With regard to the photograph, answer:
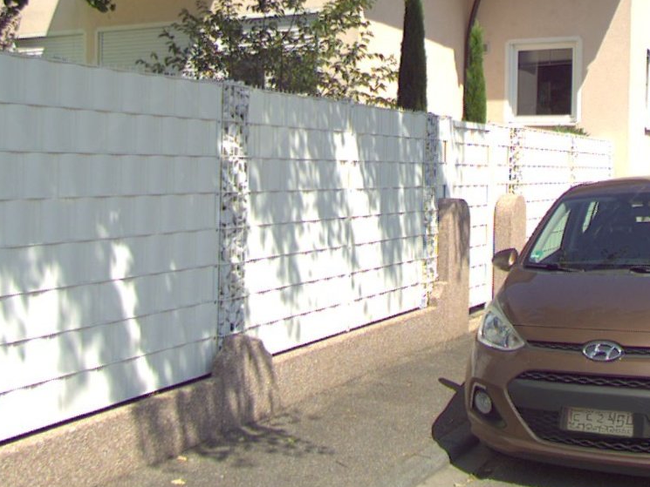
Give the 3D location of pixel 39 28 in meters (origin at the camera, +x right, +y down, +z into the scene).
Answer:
(-4.92, -3.58, 14.68)

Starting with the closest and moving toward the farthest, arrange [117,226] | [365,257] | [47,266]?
[47,266] < [117,226] < [365,257]

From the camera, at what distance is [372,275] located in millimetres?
6669

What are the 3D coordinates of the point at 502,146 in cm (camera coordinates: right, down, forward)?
(191, -101, 930)

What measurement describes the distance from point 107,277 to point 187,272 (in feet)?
2.03

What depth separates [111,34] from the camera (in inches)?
549

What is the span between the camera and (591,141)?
12.5m

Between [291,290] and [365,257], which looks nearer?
[291,290]

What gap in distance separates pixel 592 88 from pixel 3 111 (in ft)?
39.3

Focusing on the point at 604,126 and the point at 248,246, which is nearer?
the point at 248,246

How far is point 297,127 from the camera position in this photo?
566cm

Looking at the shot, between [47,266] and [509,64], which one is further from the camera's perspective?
[509,64]

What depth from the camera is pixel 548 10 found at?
1424 cm

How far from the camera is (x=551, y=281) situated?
4.75 metres

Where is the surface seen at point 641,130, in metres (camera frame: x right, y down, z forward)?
(5.29, -1.83, 14.41)

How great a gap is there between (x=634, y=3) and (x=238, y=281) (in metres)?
10.7

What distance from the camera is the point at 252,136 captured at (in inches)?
205

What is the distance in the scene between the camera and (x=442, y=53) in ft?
46.2

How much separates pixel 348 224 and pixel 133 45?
860cm

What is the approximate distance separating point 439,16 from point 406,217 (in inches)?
300

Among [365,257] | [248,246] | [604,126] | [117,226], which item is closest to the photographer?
[117,226]

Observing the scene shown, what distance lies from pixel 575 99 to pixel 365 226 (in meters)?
8.85

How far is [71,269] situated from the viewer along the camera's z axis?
404cm
